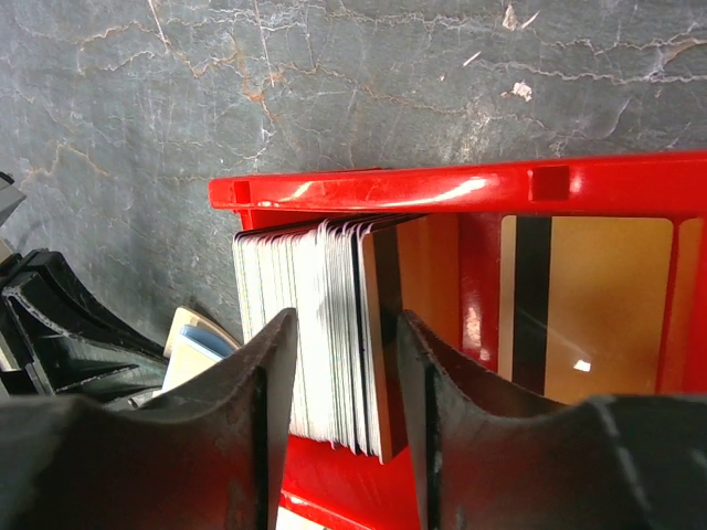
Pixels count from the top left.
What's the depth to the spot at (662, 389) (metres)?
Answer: 0.127
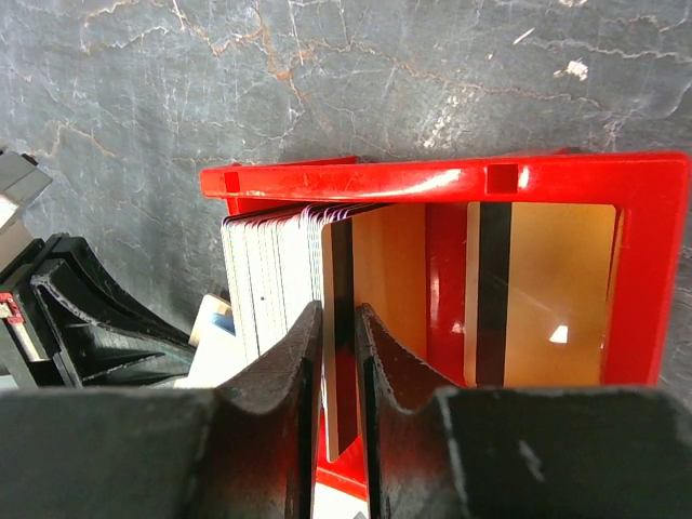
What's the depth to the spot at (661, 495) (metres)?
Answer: 0.030
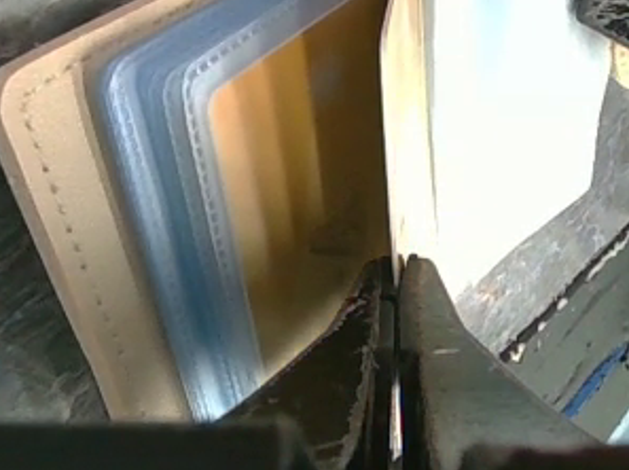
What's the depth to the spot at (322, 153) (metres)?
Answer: 0.139
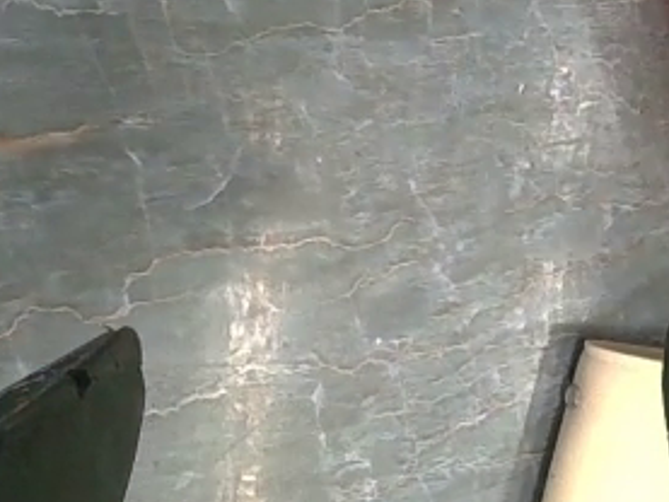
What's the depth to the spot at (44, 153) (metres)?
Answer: 0.206
